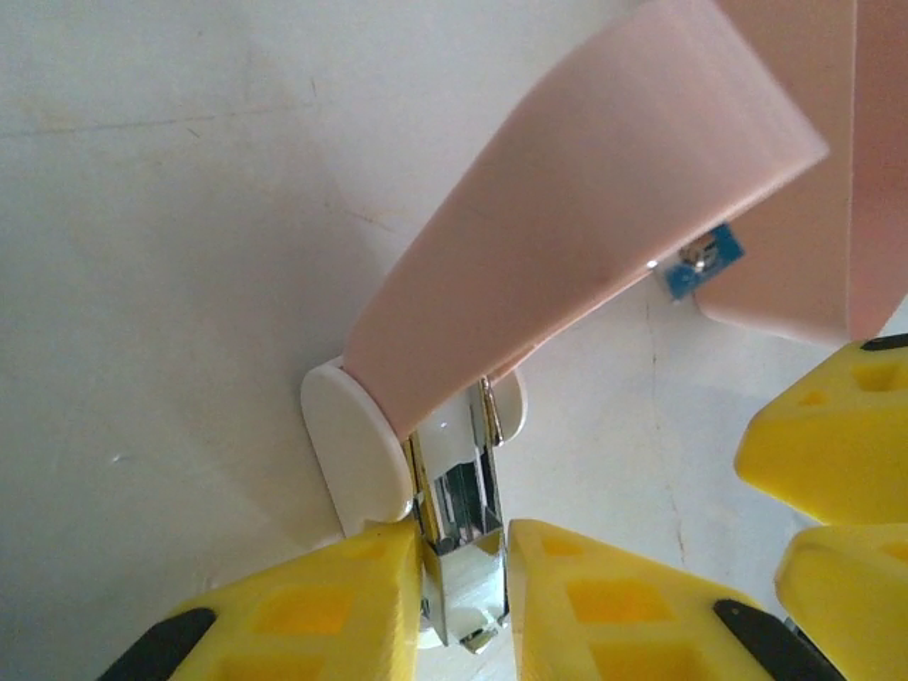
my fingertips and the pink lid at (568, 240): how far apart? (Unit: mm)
65 mm

